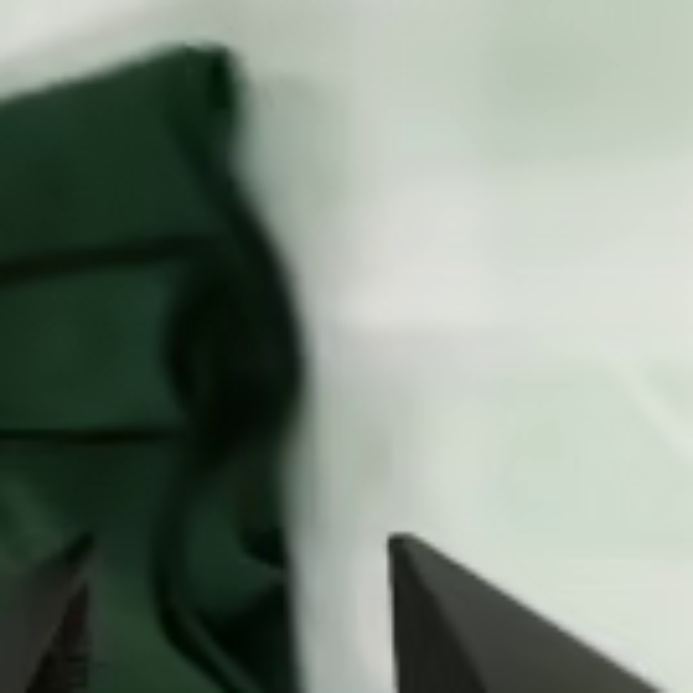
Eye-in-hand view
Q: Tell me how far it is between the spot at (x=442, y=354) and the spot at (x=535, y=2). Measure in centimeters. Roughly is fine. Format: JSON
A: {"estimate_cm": 7}
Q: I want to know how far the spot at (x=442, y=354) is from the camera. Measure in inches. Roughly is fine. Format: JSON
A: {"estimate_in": 10}
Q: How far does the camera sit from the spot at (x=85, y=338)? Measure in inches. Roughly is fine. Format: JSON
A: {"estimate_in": 11}
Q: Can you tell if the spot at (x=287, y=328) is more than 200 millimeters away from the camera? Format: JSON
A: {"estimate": true}
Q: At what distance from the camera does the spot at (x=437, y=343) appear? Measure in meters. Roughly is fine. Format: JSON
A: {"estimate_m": 0.25}
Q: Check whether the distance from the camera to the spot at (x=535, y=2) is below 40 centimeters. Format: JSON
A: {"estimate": true}
